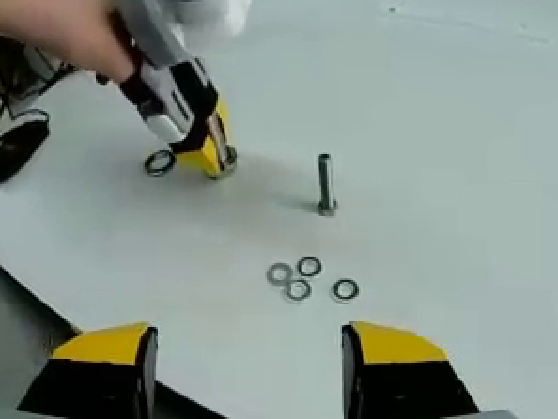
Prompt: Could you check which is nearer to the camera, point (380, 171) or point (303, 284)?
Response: point (303, 284)

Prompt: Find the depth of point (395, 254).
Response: 12 inches

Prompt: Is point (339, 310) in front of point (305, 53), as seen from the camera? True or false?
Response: true

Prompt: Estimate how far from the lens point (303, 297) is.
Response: 11 inches

